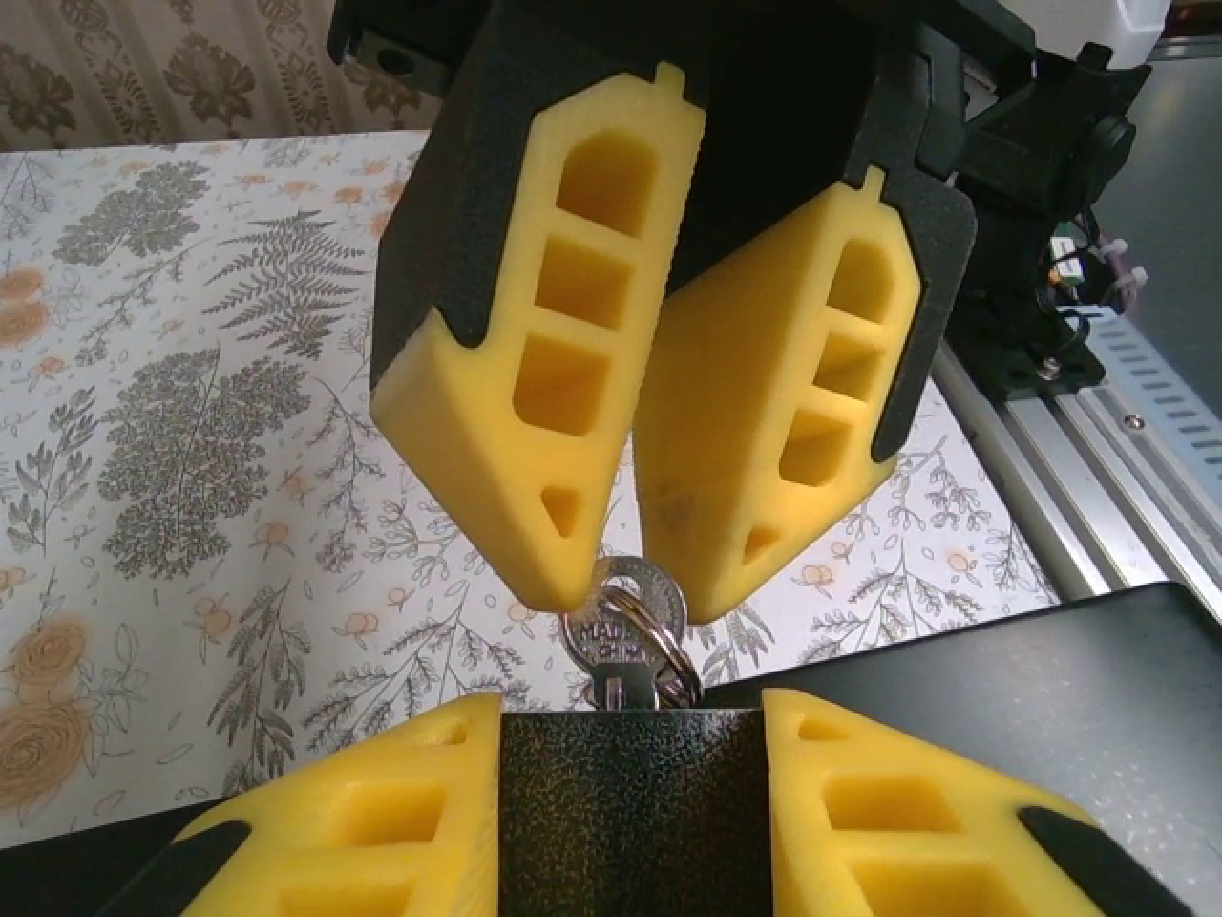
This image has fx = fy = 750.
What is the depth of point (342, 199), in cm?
53.1
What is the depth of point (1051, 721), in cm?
11.3
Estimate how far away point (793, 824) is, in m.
0.062
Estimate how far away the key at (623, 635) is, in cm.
9.6
